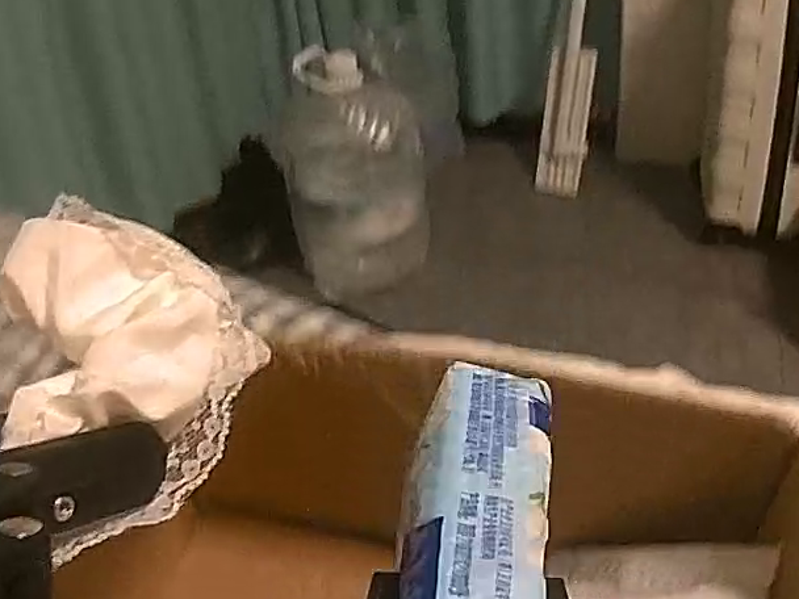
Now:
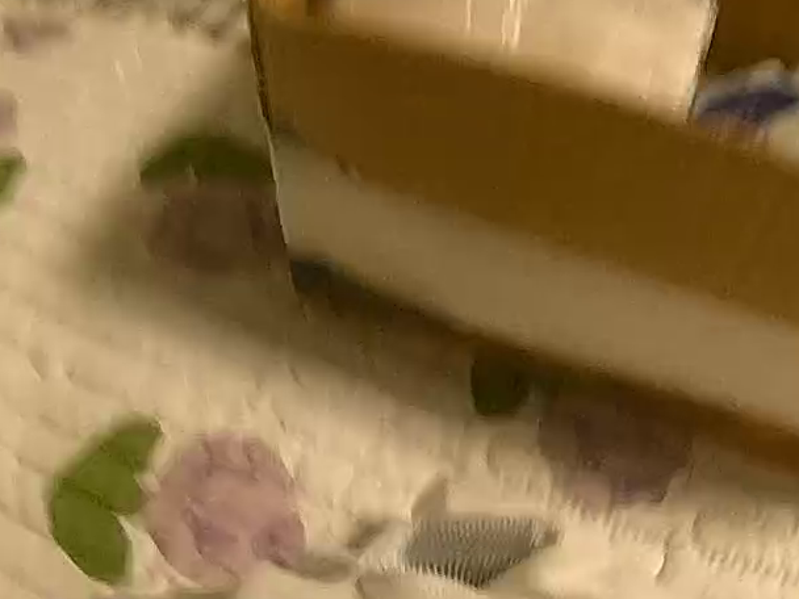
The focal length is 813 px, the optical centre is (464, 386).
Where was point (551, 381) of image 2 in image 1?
out of view
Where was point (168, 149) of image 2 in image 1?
out of view
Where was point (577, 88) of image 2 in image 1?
out of view
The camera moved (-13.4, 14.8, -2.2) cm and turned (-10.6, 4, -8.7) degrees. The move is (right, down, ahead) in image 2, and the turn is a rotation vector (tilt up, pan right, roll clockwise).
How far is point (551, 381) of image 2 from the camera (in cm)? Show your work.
In image 1: out of view, so can't triangulate
Depth by eye ≈ 23.9 cm
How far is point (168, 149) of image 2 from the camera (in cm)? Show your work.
In image 1: out of view, so can't triangulate
Depth by eye ≈ 26.8 cm
